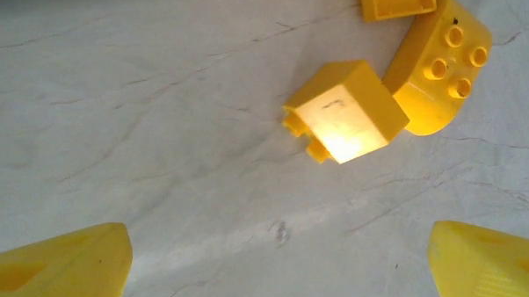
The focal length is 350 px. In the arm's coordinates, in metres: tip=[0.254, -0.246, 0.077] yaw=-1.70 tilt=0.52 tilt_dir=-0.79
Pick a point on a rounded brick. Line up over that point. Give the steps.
Rounded brick: pixel (444, 61)
Where the gripper would land: (233, 187)
Gap right in the image ≈ 0.084 m
Gap up in the image ≈ 0.052 m
Image right, in the arm's axes = (cos(yaw), sin(yaw)) = (cos(-1.70), sin(-1.70)) = (-0.129, -0.992)
Image up, in the arm's axes = (-sin(yaw), cos(yaw)) = (0.992, -0.129)
Move = gap right × image right + gap up × image up = 0.084 × (-0.129, -0.992) + 0.052 × (0.992, -0.129) = (0.041, -0.090) m
Goal = tip + move = (0.254, -0.246) + (0.041, -0.090) = (0.295, -0.336) m
Length of the move = √(0.041² + (-0.090)²) = 0.099 m
Already lined up (within 0.02 m)? 0.099 ≥ 0.02, so no
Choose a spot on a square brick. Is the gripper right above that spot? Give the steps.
Square brick: pixel (347, 112)
Where the gripper would land: (233, 187)
Gap right in the image ≈ 0.036 m
Gap up in the image ≈ 0.032 m
Image right, in the arm's axes = (cos(yaw), sin(yaw)) = (cos(-1.70), sin(-1.70)) = (-0.129, -0.992)
Image up, in the arm's axes = (-sin(yaw), cos(yaw)) = (0.992, -0.129)
Move = gap right × image right + gap up × image up = 0.036 × (-0.129, -0.992) + 0.032 × (0.992, -0.129) = (0.027, -0.040) m
Goal = tip + move = (0.254, -0.246) + (0.027, -0.040) = (0.281, -0.286) m
Length of the move = √(0.027² + (-0.040)²) = 0.048 m
Lined up (within 0.02 m)? 0.048 ≥ 0.02, so no
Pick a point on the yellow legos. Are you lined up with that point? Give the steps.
Yellow legos: pixel (409, 74)
Where the gripper would land: (233, 187)
Gap right in the image ≈ 0.071 m
Gap up in the image ≈ 0.046 m
Image right, in the arm's axes = (cos(yaw), sin(yaw)) = (cos(-1.70), sin(-1.70)) = (-0.129, -0.992)
Image up, in the arm's axes = (-sin(yaw), cos(yaw)) = (0.992, -0.129)
Move = gap right × image right + gap up × image up = 0.071 × (-0.129, -0.992) + 0.046 × (0.992, -0.129) = (0.036, -0.076) m
Goal = tip + move = (0.254, -0.246) + (0.036, -0.076) = (0.290, -0.322) m
Length of the move = √(0.036² + (-0.076)²) = 0.084 m
Lined up (within 0.02 m)? 0.084 ≥ 0.02, so no
